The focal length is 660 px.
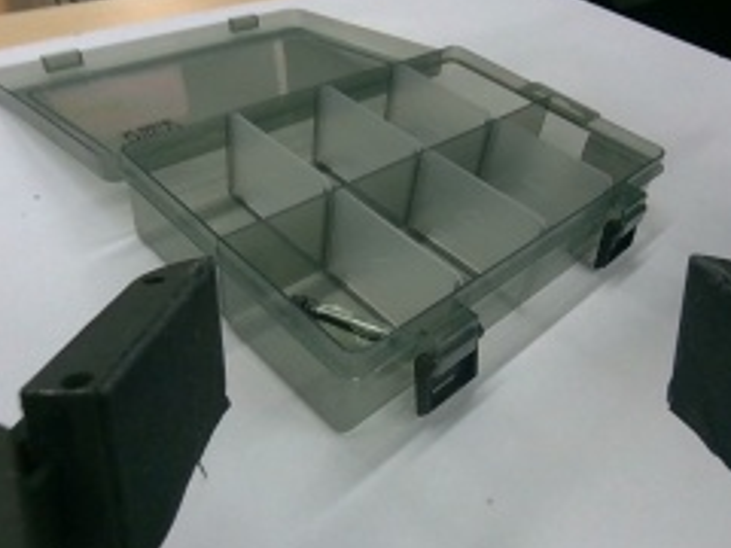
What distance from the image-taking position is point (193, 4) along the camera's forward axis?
507 mm

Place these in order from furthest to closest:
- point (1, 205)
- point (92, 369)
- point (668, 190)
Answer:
point (668, 190) > point (1, 205) > point (92, 369)

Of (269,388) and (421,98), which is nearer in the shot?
(269,388)

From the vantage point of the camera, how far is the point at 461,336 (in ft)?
0.68

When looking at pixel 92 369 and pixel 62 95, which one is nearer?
pixel 92 369

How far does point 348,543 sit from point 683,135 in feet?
1.09

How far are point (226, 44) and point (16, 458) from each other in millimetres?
383

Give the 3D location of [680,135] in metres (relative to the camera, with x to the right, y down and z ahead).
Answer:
(0.196, -0.086, 0.396)

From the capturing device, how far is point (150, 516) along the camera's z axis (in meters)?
0.07

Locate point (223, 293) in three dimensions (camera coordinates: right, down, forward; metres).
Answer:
(-0.048, 0.007, 0.230)

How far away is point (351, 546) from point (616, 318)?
14.6 cm

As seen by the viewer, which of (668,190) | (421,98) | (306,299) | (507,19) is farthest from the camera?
(507,19)

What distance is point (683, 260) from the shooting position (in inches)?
11.89

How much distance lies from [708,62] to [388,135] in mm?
356

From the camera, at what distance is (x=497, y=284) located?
0.724 ft

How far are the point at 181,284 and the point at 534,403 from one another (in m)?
0.17

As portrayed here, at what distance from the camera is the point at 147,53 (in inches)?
15.06

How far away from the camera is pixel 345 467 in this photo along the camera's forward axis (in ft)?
0.67

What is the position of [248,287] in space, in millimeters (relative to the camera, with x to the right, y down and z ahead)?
(-36, 4, 208)

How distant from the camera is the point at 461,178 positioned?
25.7 centimetres

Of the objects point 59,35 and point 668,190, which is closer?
point 668,190

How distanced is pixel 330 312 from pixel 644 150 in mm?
164

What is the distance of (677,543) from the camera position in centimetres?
19.7
